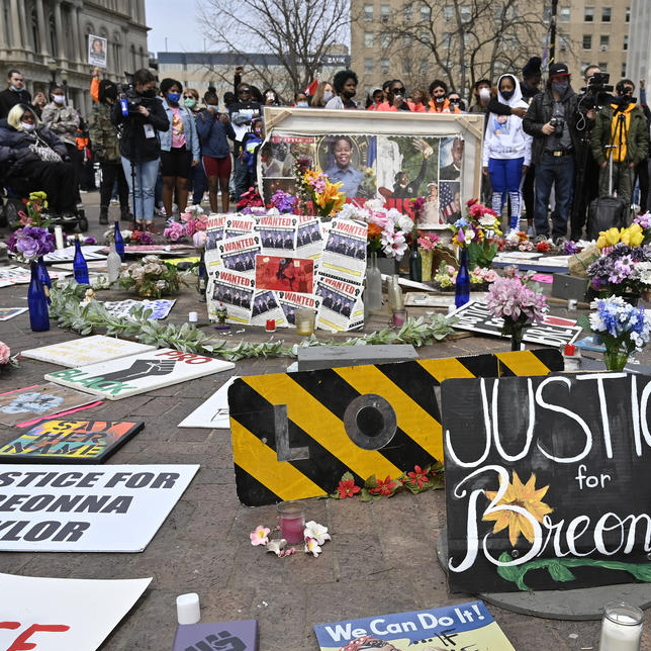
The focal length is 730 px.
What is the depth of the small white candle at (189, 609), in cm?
238.5
